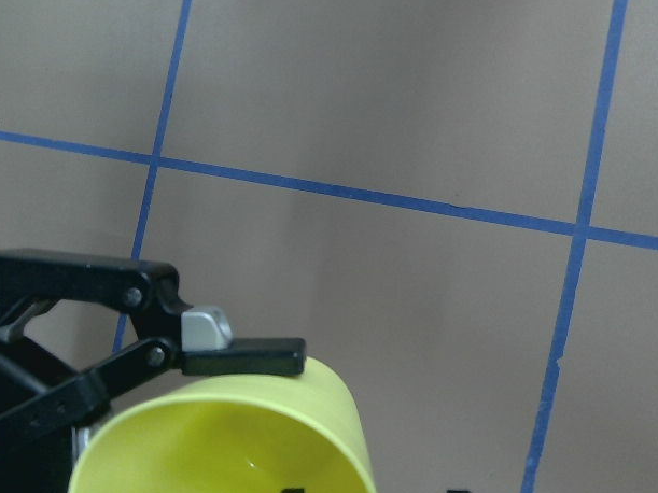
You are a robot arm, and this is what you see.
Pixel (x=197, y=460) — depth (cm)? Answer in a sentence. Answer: The depth of pixel (x=197, y=460) is 20.2 cm.
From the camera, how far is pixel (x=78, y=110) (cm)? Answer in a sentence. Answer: From where the picture was taken, pixel (x=78, y=110) is about 54.1 cm away.
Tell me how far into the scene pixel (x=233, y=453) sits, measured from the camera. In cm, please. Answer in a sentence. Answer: Measured from the camera, pixel (x=233, y=453) is 21.3 cm away.
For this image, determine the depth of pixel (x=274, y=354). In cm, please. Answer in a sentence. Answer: Measured from the camera, pixel (x=274, y=354) is 18.5 cm away.
